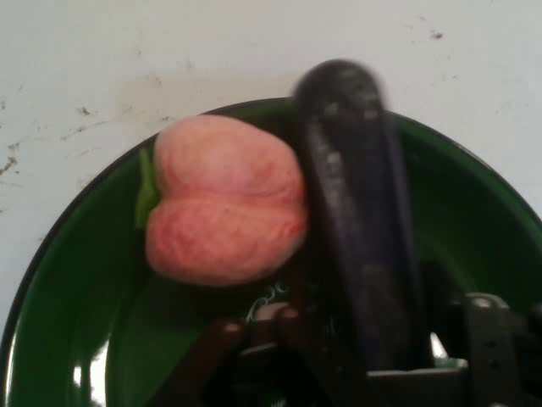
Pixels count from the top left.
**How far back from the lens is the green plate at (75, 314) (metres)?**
Estimated at 0.218 metres.

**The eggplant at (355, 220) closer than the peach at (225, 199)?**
Yes.

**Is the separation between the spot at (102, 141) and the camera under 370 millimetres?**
Yes.

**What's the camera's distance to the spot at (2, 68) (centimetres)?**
The spot at (2, 68) sits about 29.5 centimetres away.

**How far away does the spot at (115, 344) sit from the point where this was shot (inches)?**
8.8 inches or so.

